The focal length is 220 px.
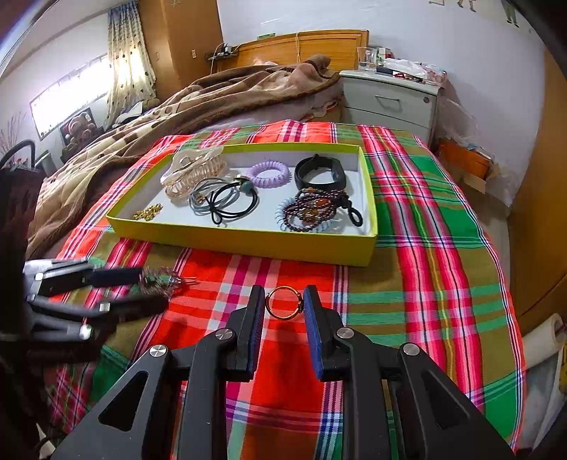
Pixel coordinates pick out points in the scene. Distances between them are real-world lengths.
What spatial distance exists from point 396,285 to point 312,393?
0.313 feet

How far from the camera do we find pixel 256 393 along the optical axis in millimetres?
104

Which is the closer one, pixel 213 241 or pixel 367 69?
pixel 213 241

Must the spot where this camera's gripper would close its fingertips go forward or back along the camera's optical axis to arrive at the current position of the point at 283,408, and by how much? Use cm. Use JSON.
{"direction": "back", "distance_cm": 3.3}

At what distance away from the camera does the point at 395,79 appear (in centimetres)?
56.8

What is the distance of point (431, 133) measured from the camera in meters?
0.632

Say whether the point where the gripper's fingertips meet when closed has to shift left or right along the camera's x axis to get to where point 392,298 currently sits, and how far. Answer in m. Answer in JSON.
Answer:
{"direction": "right", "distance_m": 0.077}

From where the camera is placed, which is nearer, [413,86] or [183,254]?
[183,254]

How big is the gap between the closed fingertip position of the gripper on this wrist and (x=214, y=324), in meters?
0.054

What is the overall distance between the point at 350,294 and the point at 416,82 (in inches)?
34.80

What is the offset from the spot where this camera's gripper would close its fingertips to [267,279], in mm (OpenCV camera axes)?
(-12, -6, 33)

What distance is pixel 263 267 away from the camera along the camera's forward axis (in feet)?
0.554

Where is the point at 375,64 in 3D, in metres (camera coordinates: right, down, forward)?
(0.379, -0.706, 0.614)

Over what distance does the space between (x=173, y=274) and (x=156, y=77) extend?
261.2 centimetres

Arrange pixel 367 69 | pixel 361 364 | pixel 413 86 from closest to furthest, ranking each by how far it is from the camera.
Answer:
pixel 361 364 < pixel 413 86 < pixel 367 69

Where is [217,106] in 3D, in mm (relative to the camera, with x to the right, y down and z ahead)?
(-200, -411, 571)

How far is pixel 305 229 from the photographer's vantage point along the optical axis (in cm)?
17.2

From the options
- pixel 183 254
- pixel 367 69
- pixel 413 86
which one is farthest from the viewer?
pixel 367 69

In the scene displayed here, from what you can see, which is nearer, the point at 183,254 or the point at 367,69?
the point at 183,254

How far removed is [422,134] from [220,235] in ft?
2.769

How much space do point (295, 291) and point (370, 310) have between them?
0.180 ft

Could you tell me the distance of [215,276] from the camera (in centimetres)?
16.7

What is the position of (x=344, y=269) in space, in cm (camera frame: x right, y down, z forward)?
(4.7, 2.4, 15.9)

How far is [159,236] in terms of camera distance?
0.604 feet

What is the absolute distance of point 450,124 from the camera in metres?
0.679

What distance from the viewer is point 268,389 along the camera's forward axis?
0.105m

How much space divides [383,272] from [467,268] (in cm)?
8.7
